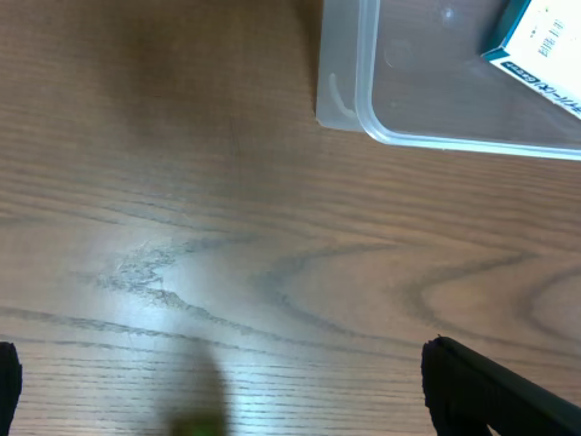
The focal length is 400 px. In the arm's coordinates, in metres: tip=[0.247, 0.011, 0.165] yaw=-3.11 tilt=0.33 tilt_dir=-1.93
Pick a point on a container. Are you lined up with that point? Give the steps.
Container: at (413, 90)
Spot straight below the gripper: (199, 228)
Gap right in the image ≈ 0.147 m
Gap up in the image ≈ 0.095 m
Image right, in the arm's axes = (cos(yaw), sin(yaw)) = (cos(-3.11), sin(-3.11)) = (-1.000, -0.032)
Image up, in the arm's axes = (-sin(yaw), cos(yaw)) = (0.032, -1.000)
Move = gap right · image right + gap up · image up = 0.147 · (-1.000, -0.032) + 0.095 · (0.032, -1.000) = (-0.144, -0.100) m
New position = tip + move = (0.247, 0.011) + (-0.144, -0.100) = (0.103, -0.089) m
Length of the move = √((-0.144)² + (-0.100)²) = 0.175 m
Lined up (within 0.02 m)? 0.175 ≥ 0.02, so no
